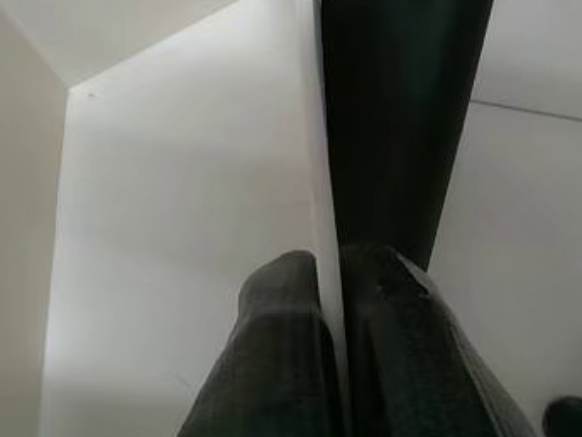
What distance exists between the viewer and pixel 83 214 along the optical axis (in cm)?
14.1

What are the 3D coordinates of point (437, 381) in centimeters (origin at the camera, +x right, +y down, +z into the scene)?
(1.3, 1.5, 6.3)

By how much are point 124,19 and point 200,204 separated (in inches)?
1.73

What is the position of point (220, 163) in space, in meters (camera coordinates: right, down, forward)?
(-0.014, -0.011, 0.137)

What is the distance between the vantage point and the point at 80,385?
0.12 meters

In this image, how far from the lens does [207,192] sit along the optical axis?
0.14 metres

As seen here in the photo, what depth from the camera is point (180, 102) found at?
0.14 meters

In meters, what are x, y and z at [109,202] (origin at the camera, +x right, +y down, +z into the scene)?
(-0.037, -0.003, 0.140)

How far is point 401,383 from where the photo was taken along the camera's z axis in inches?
2.54

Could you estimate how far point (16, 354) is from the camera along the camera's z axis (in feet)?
0.40

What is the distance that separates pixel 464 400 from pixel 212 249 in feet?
0.25

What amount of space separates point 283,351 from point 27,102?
0.10 m

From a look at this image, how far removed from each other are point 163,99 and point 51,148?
0.085 ft

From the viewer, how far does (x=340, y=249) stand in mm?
91

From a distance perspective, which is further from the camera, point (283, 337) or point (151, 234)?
point (151, 234)

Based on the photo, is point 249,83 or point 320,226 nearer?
point 320,226

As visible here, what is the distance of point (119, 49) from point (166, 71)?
0.01 m

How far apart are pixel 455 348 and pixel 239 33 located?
9.7 cm

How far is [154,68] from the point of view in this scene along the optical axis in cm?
15.0

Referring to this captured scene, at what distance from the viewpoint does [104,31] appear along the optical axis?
14.7 centimetres

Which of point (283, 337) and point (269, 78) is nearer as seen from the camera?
point (283, 337)
